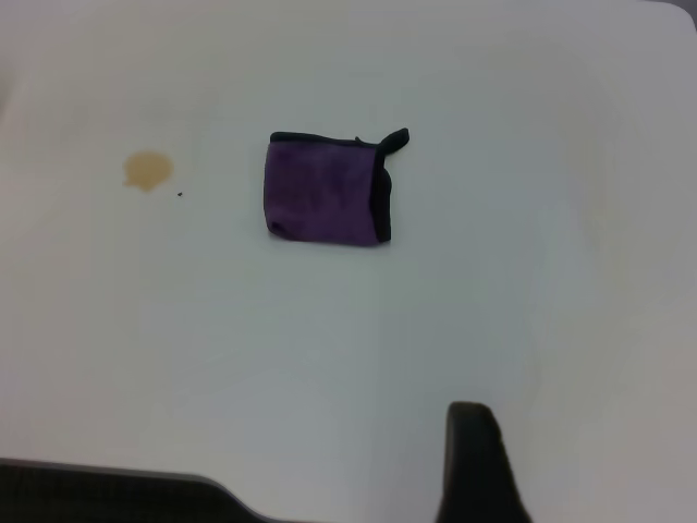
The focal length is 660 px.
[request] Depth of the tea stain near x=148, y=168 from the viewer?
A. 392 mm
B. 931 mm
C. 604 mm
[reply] C
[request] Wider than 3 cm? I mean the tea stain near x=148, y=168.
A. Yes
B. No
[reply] A
